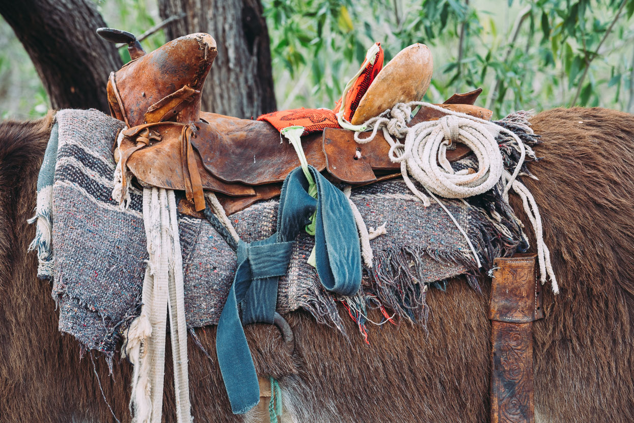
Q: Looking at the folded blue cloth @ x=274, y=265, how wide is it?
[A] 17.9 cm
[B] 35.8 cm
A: A
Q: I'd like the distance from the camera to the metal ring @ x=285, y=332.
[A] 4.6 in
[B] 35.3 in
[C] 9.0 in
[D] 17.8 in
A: B
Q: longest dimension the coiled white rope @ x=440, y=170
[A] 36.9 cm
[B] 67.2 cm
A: A
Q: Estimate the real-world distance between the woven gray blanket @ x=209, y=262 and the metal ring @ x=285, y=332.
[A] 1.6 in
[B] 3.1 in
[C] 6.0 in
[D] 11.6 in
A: C
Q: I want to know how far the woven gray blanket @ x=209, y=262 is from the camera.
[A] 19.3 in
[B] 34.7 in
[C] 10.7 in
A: B
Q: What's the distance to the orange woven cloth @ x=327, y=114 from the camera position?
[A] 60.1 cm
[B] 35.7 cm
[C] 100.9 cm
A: C
